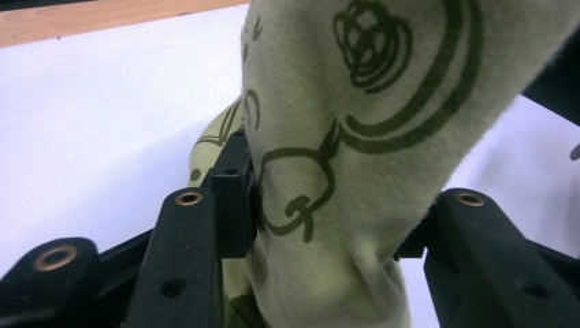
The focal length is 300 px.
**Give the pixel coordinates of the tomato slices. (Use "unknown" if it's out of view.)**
unknown

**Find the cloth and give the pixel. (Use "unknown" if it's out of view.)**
(x=354, y=123)

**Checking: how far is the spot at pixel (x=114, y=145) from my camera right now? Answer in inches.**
Roughly 7.9 inches from the viewpoint.

